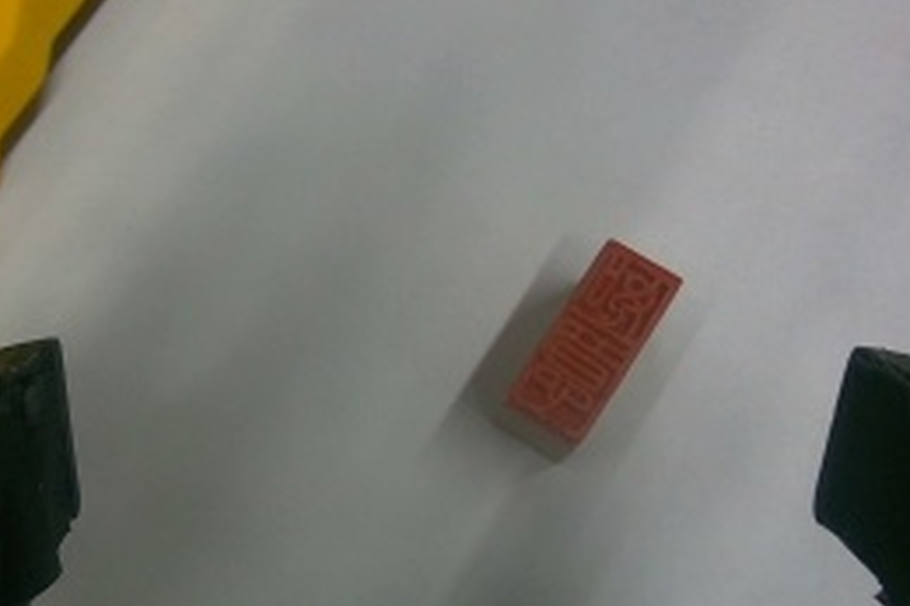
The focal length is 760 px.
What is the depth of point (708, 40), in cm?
16.4
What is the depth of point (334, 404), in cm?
15.1
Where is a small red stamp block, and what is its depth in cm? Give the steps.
Pixel: (593, 341)
Endpoints: (540, 424), (647, 259)
Apparent size = √((647 - 540)² + (424 - 259)²) = 197 px
Real size ≈ 3.4 cm
Distance = focal length · real size / apparent size = 760 · 3.4 / 197 = 13.1 cm
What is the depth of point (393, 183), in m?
0.162
